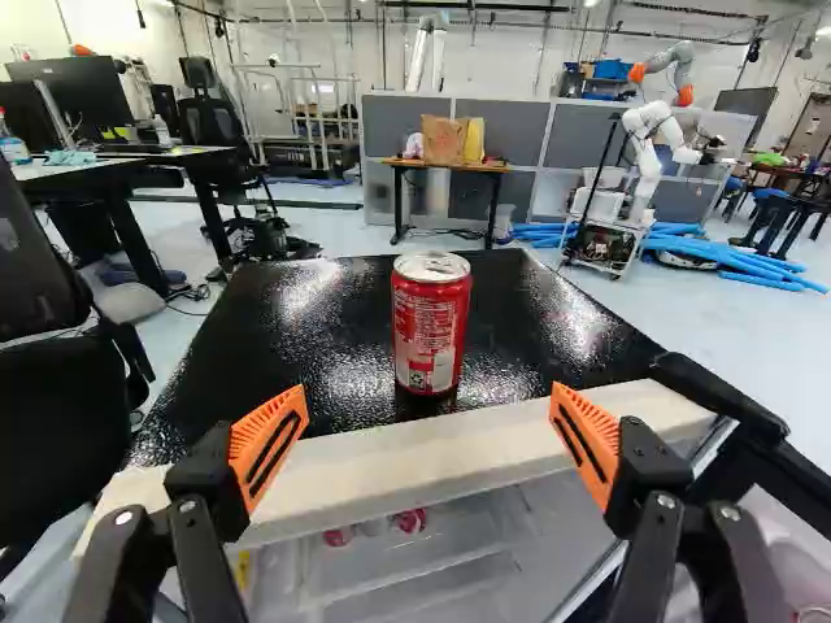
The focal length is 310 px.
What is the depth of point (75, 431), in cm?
56.0
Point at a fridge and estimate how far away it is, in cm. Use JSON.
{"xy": [313, 331], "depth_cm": 32.3}
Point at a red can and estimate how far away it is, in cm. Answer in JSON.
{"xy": [431, 326], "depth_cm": 21.2}
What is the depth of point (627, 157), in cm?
255.9
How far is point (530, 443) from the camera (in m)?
0.22
